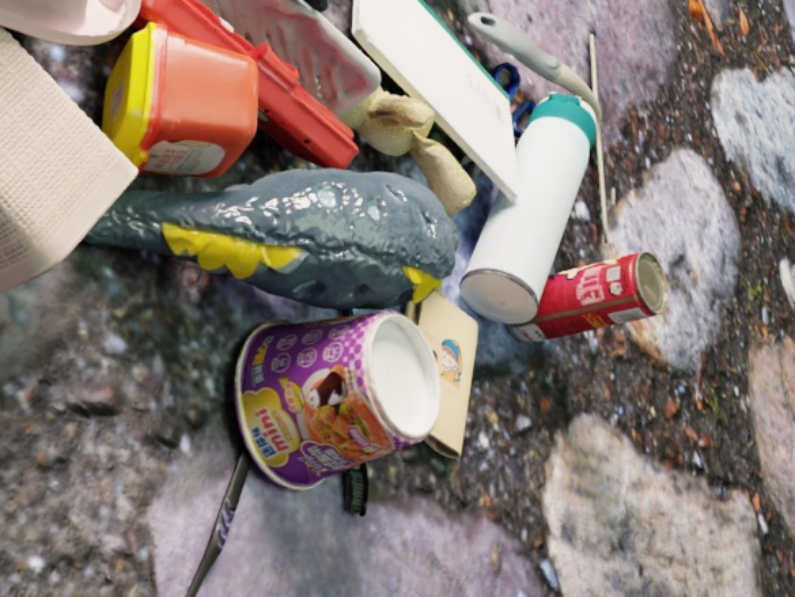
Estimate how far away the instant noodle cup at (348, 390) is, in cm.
80.0
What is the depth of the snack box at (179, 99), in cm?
75.3
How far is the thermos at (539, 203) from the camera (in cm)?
108.0
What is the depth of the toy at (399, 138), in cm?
95.6
